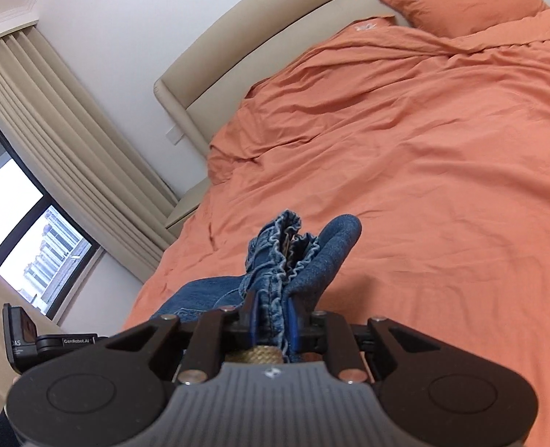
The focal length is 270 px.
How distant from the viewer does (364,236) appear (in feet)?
1.172

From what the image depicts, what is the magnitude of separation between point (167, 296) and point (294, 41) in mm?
1054

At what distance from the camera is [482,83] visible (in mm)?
377

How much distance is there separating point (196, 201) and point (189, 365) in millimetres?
1460

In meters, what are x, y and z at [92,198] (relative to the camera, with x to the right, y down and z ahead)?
(-0.968, -0.143, 1.213)

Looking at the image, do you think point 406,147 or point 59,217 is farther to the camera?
point 59,217

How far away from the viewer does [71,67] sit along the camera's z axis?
49.80 inches

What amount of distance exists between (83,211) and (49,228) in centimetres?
48.8

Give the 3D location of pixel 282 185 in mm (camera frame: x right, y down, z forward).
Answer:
(16, -87, 613)

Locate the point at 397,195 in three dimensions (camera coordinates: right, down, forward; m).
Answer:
(0.177, -0.042, 0.365)

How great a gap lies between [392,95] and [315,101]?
24.6cm

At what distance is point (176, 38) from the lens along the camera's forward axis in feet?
3.685

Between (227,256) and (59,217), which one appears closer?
(227,256)

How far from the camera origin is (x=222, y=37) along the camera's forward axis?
1028 millimetres

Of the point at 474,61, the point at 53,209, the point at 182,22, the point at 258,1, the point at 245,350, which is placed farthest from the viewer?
the point at 53,209

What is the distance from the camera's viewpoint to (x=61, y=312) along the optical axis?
1011 millimetres

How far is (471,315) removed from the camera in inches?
7.47

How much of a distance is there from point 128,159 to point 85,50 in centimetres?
86.3

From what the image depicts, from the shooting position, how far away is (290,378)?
0.180ft

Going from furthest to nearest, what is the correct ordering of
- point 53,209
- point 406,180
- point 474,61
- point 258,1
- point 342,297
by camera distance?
point 53,209 → point 258,1 → point 474,61 → point 406,180 → point 342,297

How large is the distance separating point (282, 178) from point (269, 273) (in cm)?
50.6

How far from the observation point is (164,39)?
3.724 ft

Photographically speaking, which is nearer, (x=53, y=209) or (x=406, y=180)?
(x=406, y=180)
